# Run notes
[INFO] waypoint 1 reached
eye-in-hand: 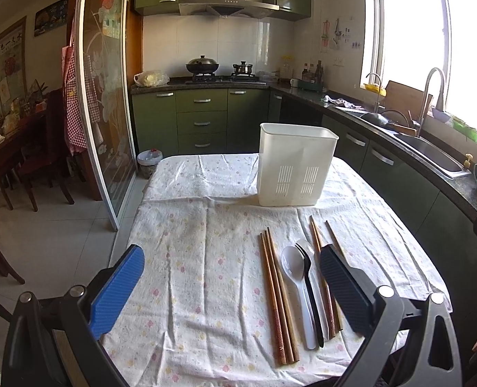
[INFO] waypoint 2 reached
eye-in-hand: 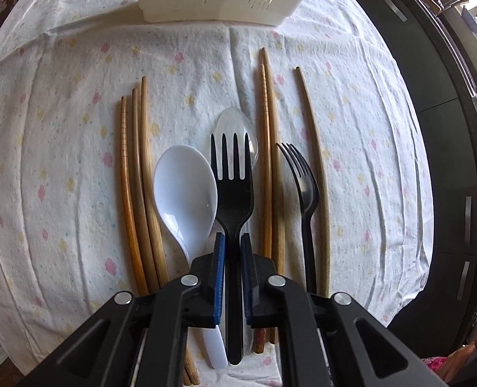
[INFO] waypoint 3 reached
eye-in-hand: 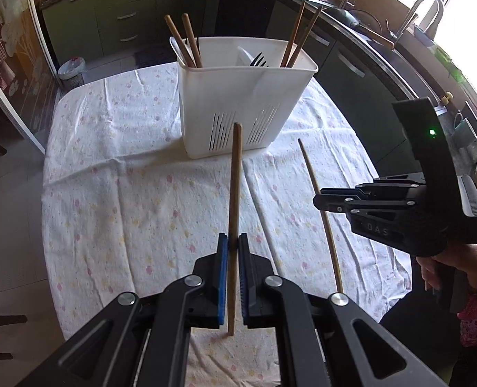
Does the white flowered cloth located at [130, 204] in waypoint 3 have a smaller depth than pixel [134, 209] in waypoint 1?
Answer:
Yes
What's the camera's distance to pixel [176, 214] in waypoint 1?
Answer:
0.407 m
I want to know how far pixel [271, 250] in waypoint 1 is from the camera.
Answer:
0.342 m
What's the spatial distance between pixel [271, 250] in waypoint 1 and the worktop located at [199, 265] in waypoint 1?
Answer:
0.120 m
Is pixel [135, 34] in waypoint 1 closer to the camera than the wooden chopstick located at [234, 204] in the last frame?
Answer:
No
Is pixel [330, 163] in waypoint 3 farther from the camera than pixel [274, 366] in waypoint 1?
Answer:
Yes
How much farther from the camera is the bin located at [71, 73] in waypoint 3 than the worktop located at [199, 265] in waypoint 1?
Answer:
0.706 m
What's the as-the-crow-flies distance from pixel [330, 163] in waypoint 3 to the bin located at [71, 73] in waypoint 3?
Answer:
1.763 m
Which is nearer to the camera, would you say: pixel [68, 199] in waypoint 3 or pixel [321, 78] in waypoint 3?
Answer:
Pixel [68, 199] in waypoint 3
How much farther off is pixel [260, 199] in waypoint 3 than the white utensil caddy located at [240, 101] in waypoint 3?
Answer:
0.087 m
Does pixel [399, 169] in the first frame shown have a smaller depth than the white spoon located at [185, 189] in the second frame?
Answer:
No
